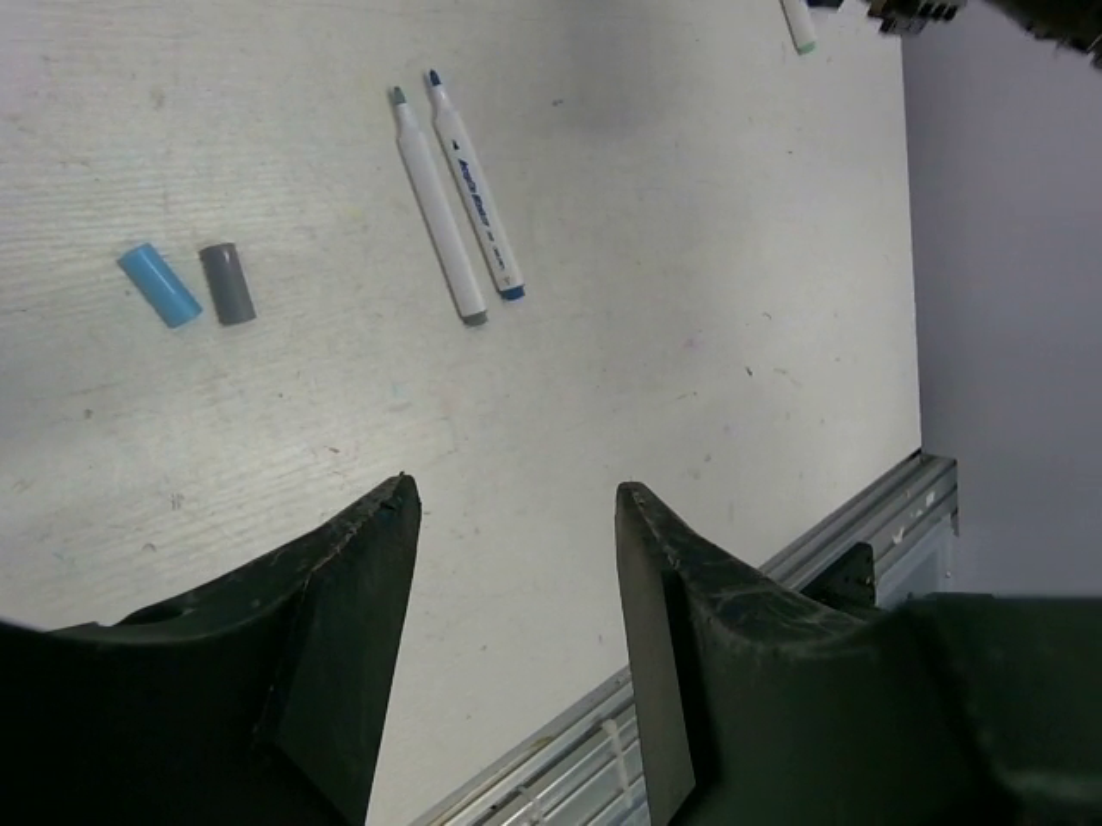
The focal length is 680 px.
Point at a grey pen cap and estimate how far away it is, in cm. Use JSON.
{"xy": [228, 283], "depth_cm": 26.0}
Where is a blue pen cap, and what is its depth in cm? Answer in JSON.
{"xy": [159, 284], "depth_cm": 24.4}
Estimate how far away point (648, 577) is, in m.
0.10
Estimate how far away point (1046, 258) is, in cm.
59.9
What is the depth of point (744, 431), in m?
0.49
